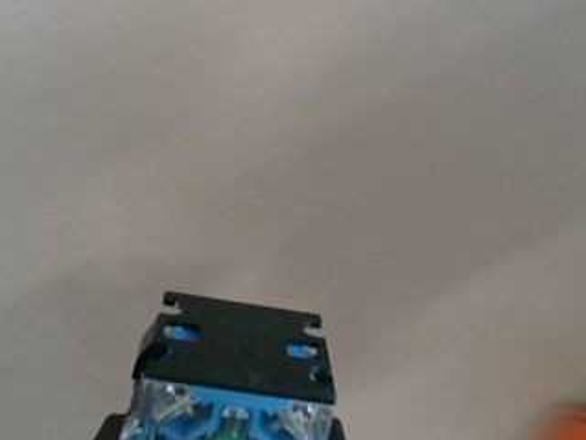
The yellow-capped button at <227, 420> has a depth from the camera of 0.121 m.
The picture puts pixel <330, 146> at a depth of 0.191 m.
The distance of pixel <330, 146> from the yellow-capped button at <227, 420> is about 0.090 m.
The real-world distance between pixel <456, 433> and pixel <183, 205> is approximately 0.121 m.
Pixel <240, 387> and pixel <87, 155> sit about 0.087 m from each other.
